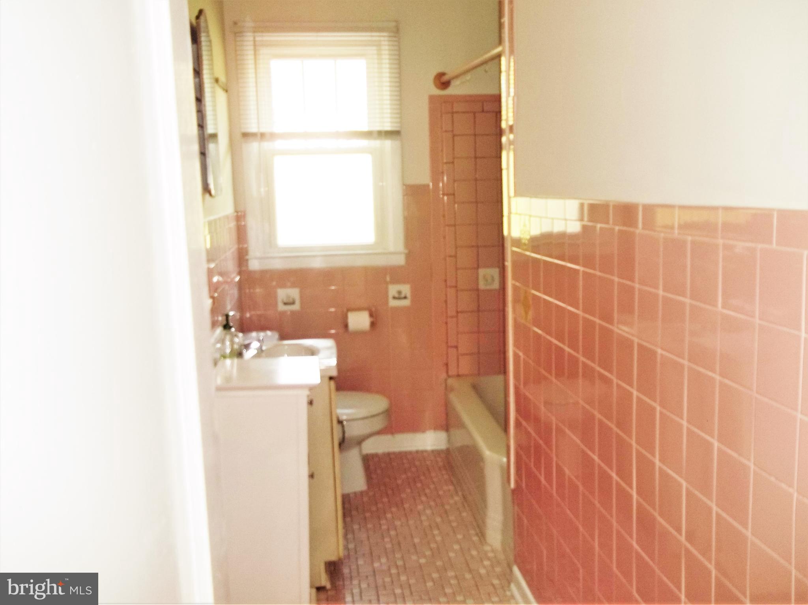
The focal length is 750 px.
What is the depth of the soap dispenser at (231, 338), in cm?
262.2
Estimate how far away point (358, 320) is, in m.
3.64
